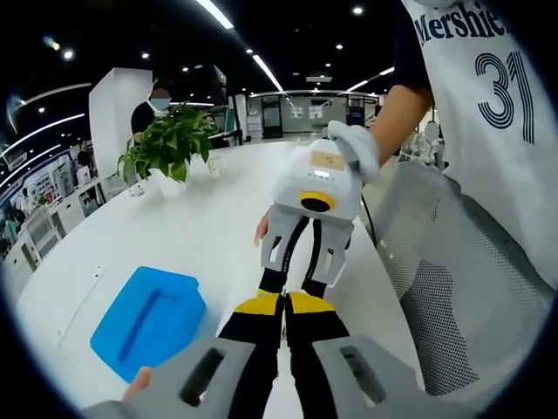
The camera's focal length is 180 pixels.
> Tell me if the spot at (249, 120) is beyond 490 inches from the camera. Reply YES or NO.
NO.
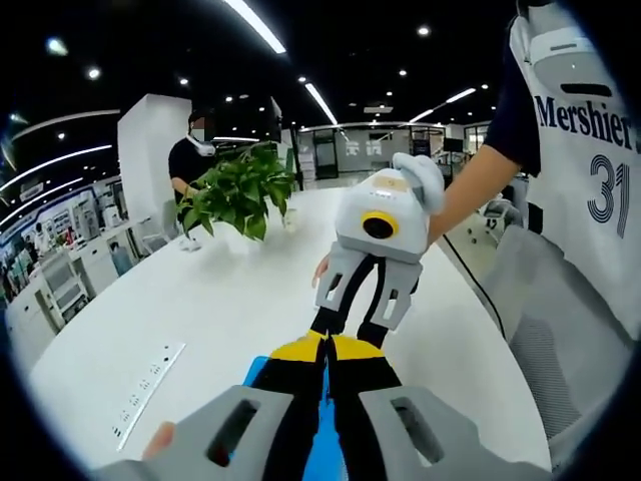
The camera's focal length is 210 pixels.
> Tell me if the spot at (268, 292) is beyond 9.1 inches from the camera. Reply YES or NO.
YES.
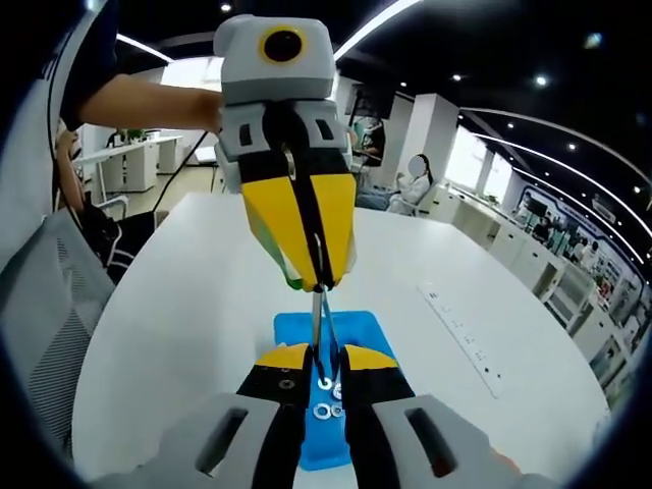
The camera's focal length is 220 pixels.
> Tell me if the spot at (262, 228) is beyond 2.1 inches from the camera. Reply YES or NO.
YES.
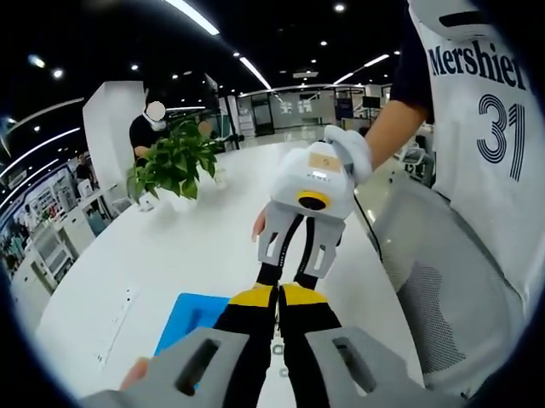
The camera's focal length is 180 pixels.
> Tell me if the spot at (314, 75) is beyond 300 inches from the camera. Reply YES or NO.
NO.
